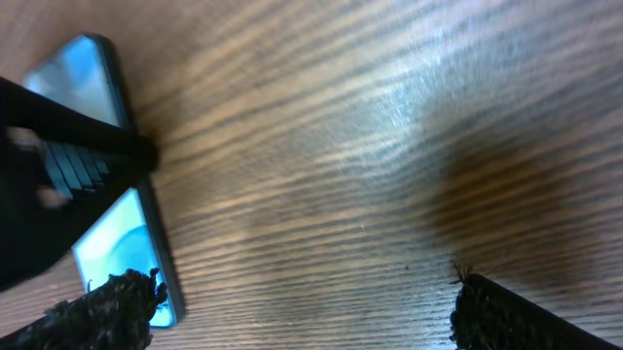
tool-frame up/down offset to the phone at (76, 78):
4.8 centimetres up
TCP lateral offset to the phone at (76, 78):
12.5 centimetres to the left
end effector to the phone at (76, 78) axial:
10.1 centimetres
